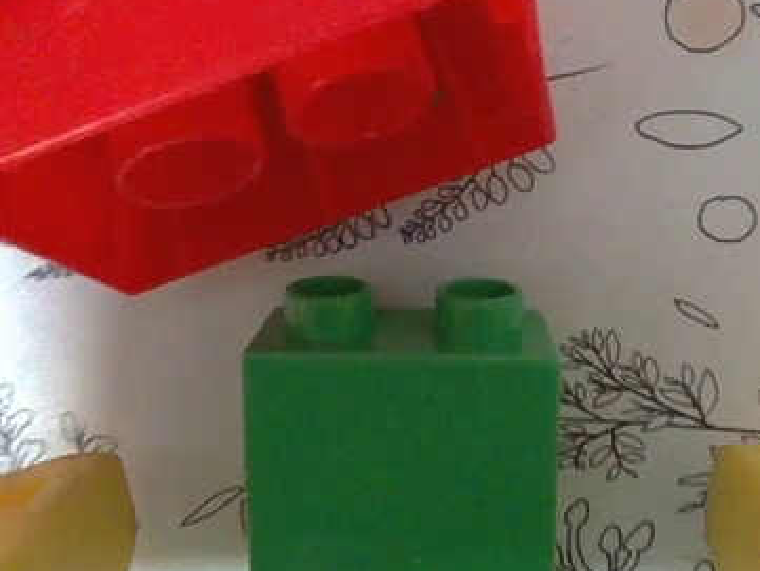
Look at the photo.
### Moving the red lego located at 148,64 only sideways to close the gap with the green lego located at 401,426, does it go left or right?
Right

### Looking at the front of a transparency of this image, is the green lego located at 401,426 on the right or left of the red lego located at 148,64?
Right

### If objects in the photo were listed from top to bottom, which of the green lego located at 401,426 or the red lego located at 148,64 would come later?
The green lego

